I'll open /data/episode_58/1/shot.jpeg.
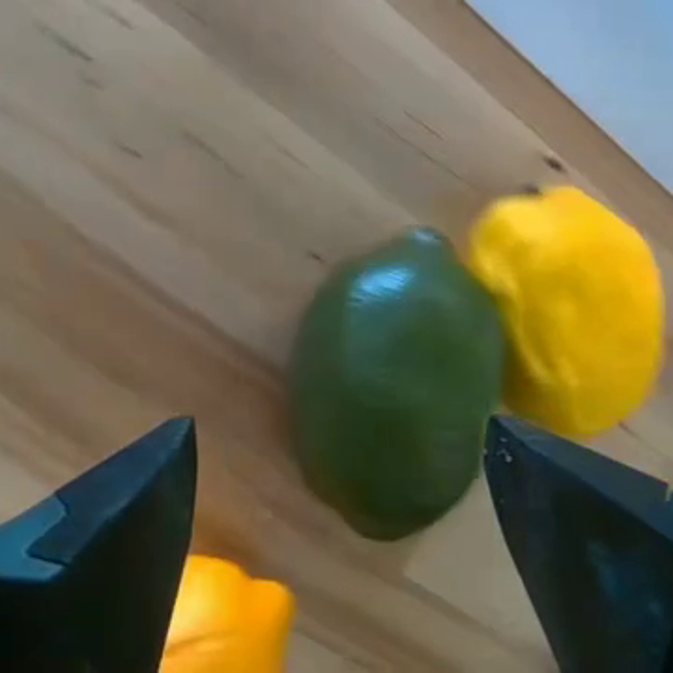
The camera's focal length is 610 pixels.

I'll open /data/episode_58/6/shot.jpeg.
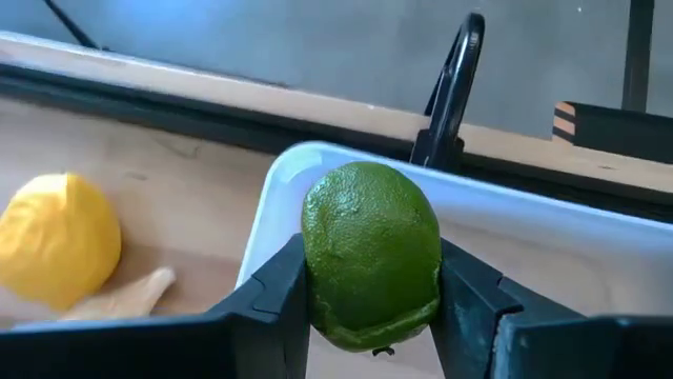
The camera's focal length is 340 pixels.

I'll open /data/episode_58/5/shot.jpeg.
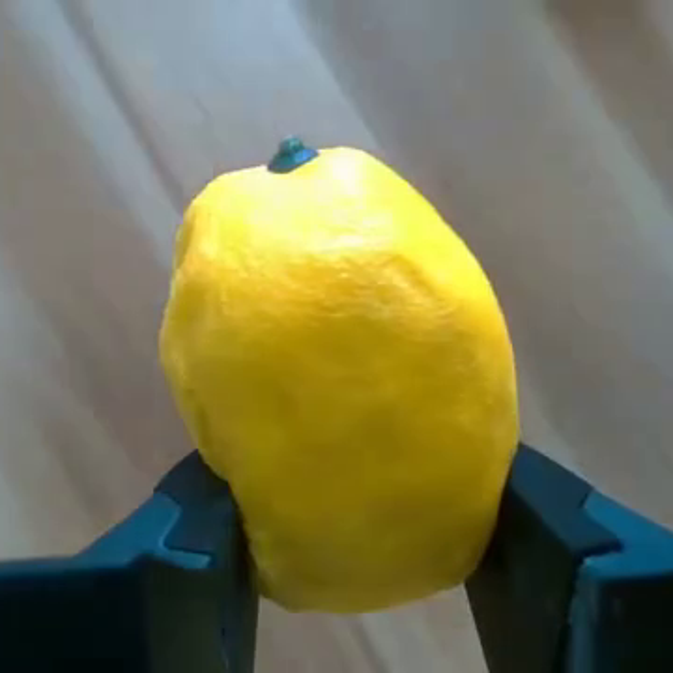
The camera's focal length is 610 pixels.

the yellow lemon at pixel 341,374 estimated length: 6.0 cm
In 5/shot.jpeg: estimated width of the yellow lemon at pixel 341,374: 4.2 cm
